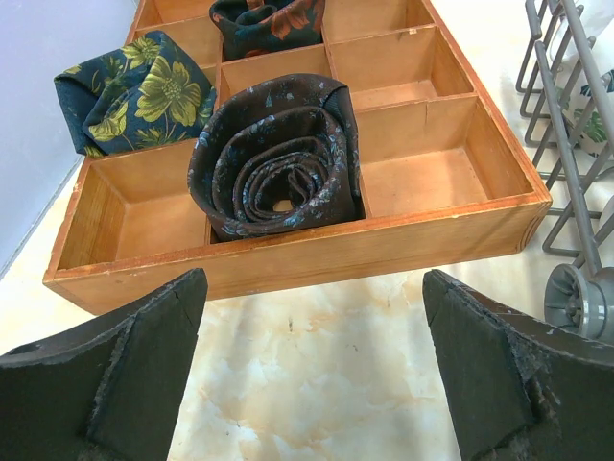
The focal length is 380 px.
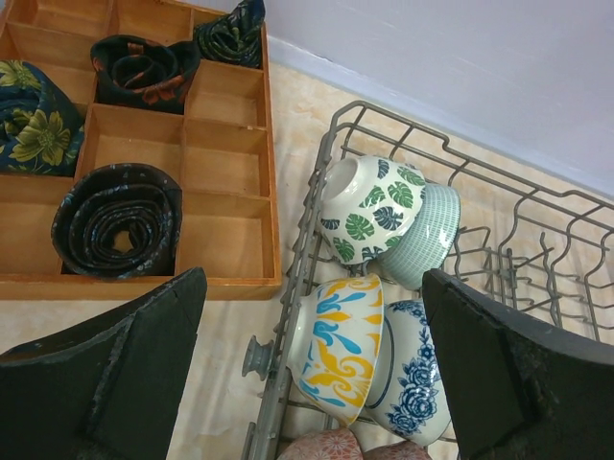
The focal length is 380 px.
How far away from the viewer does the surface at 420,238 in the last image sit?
329 millimetres

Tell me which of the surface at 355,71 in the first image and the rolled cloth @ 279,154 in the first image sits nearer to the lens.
the rolled cloth @ 279,154 in the first image

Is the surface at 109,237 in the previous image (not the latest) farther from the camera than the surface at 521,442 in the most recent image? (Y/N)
Y

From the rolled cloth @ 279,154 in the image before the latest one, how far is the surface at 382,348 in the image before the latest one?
126 millimetres

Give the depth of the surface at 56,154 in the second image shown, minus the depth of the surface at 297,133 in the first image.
76 millimetres

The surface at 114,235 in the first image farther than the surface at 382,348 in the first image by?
57 millimetres

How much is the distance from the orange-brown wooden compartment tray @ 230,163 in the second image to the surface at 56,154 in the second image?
164 millimetres

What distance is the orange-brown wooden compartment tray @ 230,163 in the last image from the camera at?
413 millimetres

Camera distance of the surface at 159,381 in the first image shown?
110 millimetres

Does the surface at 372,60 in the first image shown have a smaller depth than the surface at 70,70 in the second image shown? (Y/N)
Y

